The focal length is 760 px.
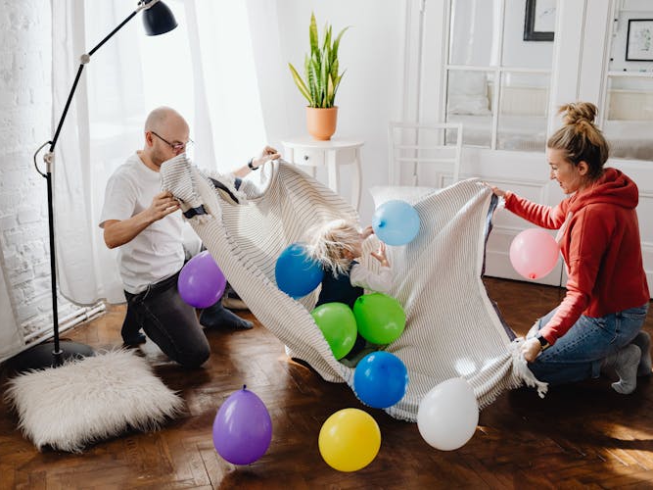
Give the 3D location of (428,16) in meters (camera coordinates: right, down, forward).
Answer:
(0.56, -1.26, 4.21)

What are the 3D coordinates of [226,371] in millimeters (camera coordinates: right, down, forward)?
(-406, 515, 3081)

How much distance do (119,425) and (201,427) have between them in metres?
0.27

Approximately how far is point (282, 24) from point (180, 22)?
984 mm

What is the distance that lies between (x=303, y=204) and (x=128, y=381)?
37.1 inches

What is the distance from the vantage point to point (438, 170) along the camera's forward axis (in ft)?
14.3

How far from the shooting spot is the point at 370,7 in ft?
14.5

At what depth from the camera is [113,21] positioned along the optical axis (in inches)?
132

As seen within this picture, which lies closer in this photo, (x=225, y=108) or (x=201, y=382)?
(x=201, y=382)

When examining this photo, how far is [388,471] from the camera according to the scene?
238 cm

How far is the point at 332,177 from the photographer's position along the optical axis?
409 cm

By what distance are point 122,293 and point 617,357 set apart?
2149 mm

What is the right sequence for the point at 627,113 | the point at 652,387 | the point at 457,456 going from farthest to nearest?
the point at 627,113, the point at 652,387, the point at 457,456

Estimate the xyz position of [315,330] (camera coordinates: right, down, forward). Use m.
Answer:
(-0.04, 0.29, 2.57)

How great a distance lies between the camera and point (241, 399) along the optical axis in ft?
7.51

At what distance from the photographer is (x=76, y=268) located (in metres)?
3.36

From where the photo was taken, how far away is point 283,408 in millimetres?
2781

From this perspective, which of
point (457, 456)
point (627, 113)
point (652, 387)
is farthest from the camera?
point (627, 113)

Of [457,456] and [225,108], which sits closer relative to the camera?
[457,456]

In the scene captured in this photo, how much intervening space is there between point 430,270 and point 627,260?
2.28 ft

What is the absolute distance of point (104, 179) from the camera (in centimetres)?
345

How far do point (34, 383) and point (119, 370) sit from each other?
0.29 metres

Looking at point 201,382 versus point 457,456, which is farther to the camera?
point 201,382
